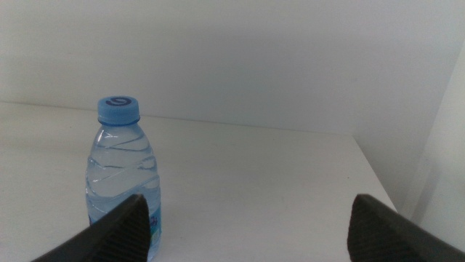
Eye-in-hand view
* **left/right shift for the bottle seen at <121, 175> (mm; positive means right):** -98
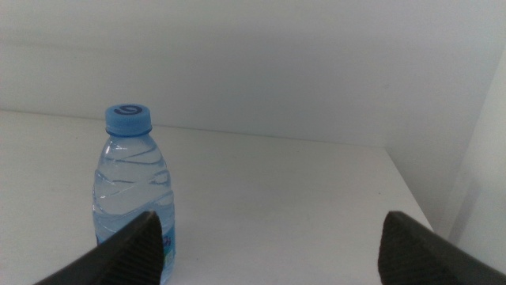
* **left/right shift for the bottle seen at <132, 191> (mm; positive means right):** -98
